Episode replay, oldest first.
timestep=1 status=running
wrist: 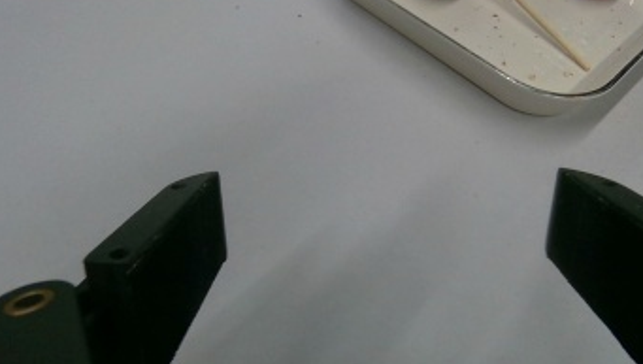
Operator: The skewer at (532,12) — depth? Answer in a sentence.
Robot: It's 192 mm away.
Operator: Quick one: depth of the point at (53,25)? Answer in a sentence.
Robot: It's 197 mm away.
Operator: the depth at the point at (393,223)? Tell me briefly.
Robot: Estimated at 140 mm.
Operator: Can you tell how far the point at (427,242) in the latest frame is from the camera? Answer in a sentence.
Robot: It's about 137 mm away.
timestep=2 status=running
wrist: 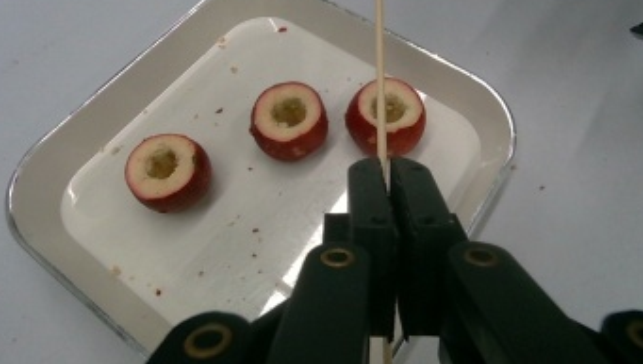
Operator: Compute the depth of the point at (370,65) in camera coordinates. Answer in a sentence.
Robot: The depth is 185 mm.
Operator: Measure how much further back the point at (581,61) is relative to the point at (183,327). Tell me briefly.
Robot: 124 mm behind.
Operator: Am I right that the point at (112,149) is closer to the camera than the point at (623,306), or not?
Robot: No.
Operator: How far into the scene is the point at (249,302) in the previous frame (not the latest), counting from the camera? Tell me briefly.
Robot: Roughly 127 mm from the viewpoint.
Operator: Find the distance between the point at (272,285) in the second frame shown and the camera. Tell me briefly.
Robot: Approximately 147 mm.
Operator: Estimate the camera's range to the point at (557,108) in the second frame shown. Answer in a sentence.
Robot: The depth is 174 mm.
